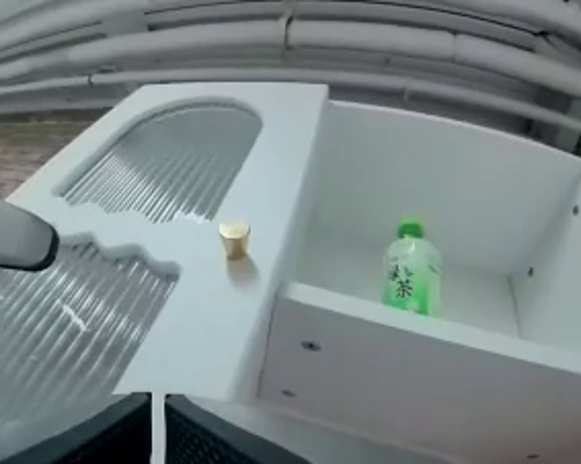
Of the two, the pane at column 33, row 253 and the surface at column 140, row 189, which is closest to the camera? pane at column 33, row 253
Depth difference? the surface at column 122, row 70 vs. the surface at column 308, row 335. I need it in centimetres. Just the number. 82.4
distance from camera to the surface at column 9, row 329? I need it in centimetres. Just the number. 15.0
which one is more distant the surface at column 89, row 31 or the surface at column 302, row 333 surface at column 89, row 31
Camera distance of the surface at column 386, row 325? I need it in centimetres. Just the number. 20.7
